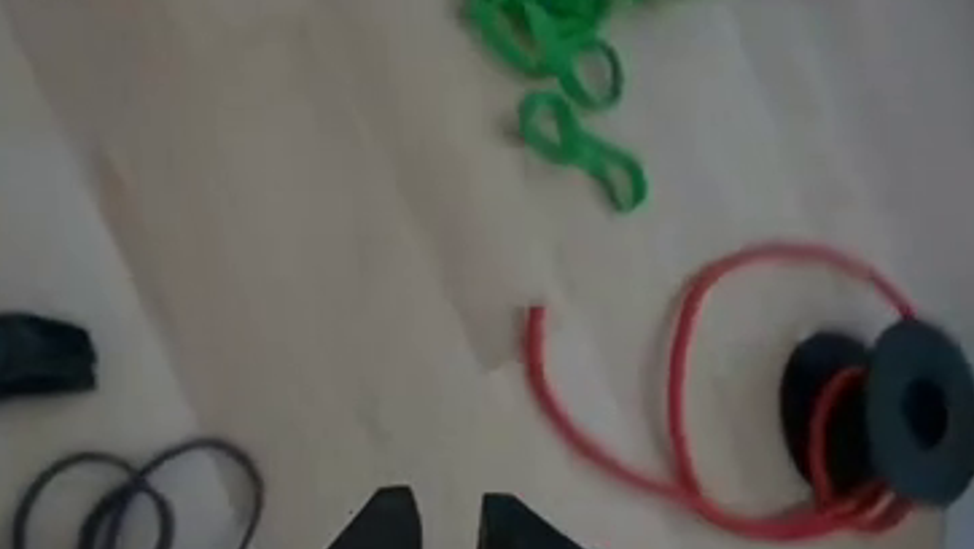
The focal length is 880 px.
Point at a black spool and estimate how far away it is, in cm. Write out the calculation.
Position in the image: (905, 418)
Edge pixels: (881, 335), (881, 483)
Span in pixels = 483 - 335 = 148 px
True span: about 5.0 cm
Distance from the camera = focal length * true span / span in pixels = 880 * 5.0 / 148 = 29.7 cm
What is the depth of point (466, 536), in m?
0.253
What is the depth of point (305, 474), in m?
0.234
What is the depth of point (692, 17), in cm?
32.3
